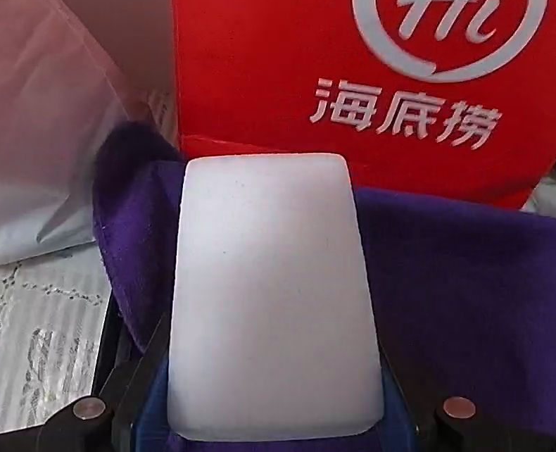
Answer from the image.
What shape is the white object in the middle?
It is a rectangular block with rounded corners.

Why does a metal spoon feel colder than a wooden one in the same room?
Metal conducts heat away from your hand faster than wood does.

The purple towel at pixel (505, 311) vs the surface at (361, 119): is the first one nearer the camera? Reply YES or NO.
NO

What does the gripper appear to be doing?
It seems to be holding or picking up a white block.

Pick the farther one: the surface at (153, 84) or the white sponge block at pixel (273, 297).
surface at (153, 84)

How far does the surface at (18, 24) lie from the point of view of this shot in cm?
13.4

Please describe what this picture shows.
A white block is held up close to the camera in front of a purple cloth, with a red item bearing white Chinese characters behind it and a pale bag off to the left.

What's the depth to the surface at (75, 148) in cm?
19.1

